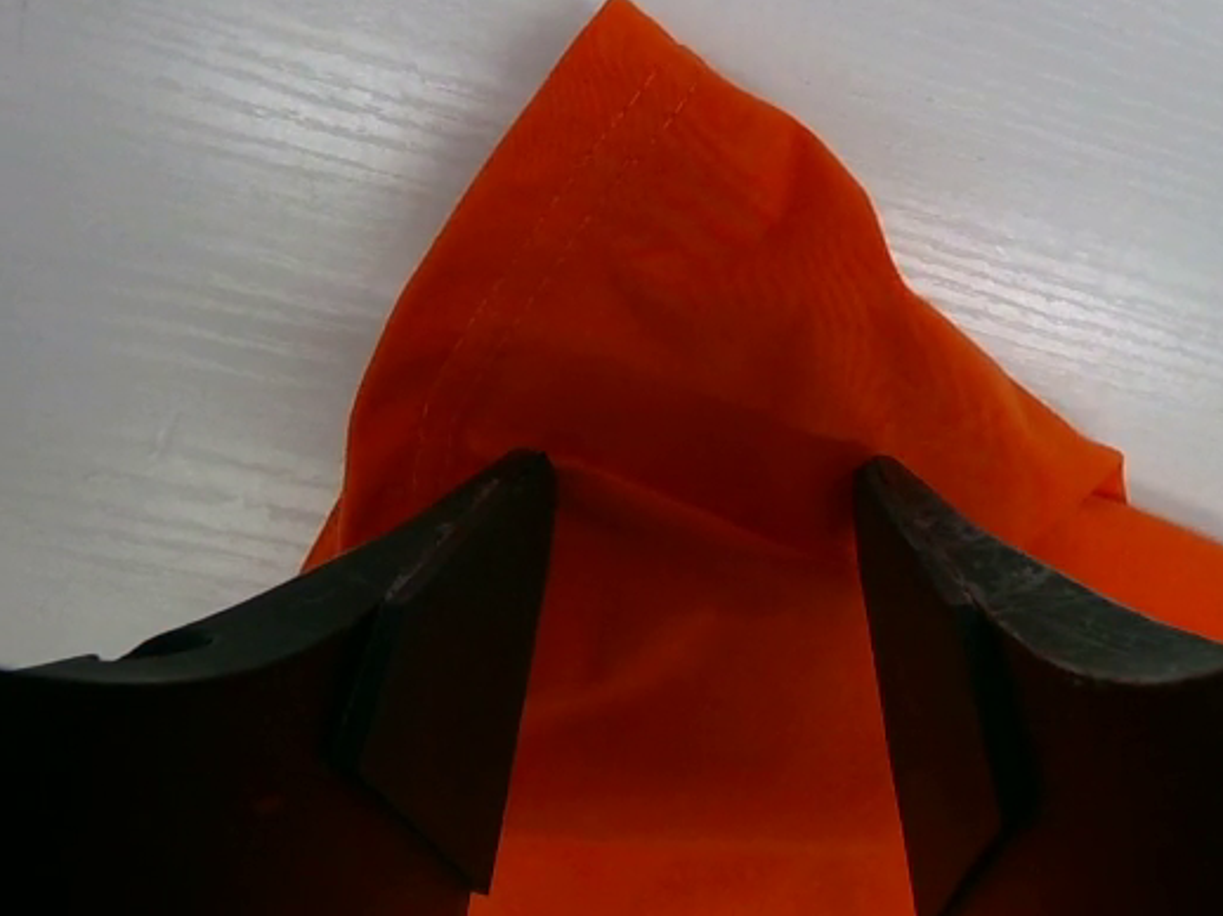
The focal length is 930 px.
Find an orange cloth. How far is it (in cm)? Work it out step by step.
Pixel: (664, 298)
Endpoints: (504, 842), (958, 330)
Apparent size = √((958 − 504)² + (842 − 330)²) = 684 px
True size ≈ 11.5 cm
Distance = focal length × true size / apparent size = 930 × 11.5 / 684 = 15.6 cm
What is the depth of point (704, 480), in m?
0.15
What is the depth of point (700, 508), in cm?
15.7
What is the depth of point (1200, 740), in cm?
4.5
